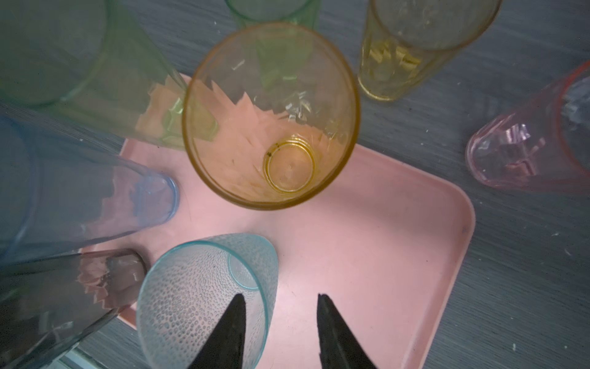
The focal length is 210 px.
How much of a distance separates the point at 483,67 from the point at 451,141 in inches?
3.19

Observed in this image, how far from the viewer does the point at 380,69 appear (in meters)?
0.18

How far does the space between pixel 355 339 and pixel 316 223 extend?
0.522ft

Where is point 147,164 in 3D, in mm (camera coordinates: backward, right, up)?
(-252, -164, 26)

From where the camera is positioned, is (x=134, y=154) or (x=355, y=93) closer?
(x=355, y=93)

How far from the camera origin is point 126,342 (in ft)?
0.80

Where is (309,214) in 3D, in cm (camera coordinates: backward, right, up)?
(-22.5, 3.0, -2.9)

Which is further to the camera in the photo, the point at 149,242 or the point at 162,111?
the point at 149,242

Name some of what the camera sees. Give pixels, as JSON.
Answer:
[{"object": "teal glass", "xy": [204, 300]}]

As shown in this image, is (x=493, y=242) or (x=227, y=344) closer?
(x=227, y=344)

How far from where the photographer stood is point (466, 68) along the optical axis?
8.65 inches

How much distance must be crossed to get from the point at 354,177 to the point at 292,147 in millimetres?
75

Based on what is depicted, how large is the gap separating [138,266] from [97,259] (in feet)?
0.14

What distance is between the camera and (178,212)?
245 mm

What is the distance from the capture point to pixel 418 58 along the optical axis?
0.482 ft

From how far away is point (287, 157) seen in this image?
9.18 inches

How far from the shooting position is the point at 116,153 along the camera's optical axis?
0.26 meters

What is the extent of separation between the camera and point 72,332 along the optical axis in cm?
15.6
